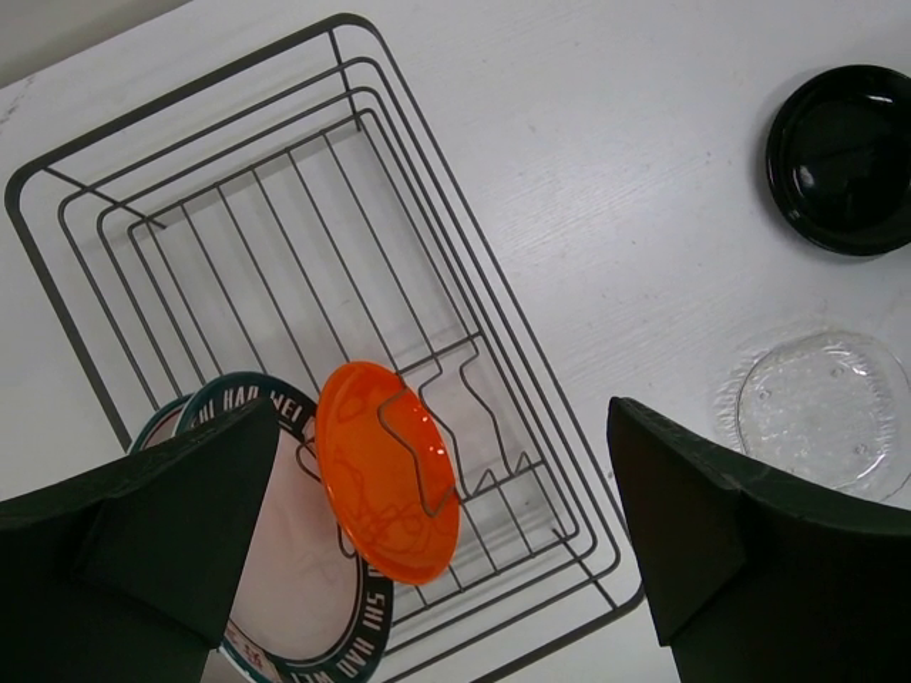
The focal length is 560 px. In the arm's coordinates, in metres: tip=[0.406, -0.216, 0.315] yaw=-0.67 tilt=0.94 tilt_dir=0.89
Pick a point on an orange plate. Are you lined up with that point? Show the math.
Orange plate: at (367, 470)
Spot straight below the gripper: (448, 390)
Offset right in the picture ≈ -0.048 m
Offset up in the picture ≈ -0.047 m
Picture right, in the arm's axes = (cos(yaw), sin(yaw)) = (cos(-0.67), sin(-0.67)) = (0.784, -0.621)
Picture up, in the arm's axes = (-sin(yaw), cos(yaw)) = (0.621, 0.784)
Move = offset right × picture right + offset up × picture up = -0.048 × (0.784, -0.621) + (-0.047) × (0.621, 0.784) = (-0.067, -0.007) m
Target = tip + move = (0.406, -0.216) + (-0.067, -0.007) = (0.339, -0.223) m
Length of the move = √((-0.067)² + (-0.007)²) = 0.067 m
Lined up (within 0.02 m)? 0.067 ≥ 0.02, so no
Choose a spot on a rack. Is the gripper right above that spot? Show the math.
Rack: at (274, 221)
Spot straight below the gripper: (448, 390)
Offset right in the picture ≈ -0.137 m
Offset up in the picture ≈ 0.136 m
Picture right, in the arm's axes = (cos(yaw), sin(yaw)) = (cos(-0.67), sin(-0.67)) = (0.784, -0.621)
Picture up, in the arm's axes = (-sin(yaw), cos(yaw)) = (0.621, 0.784)
Move = offset right × picture right + offset up × picture up = -0.137 × (0.784, -0.621) + 0.136 × (0.621, 0.784) = (-0.023, 0.192) m
Target = tip + move = (0.406, -0.216) + (-0.023, 0.192) = (0.383, -0.024) m
Length of the move = √((-0.023)² + 0.192²) = 0.193 m
Lined up (within 0.02 m)? 0.193 ≥ 0.02, so no
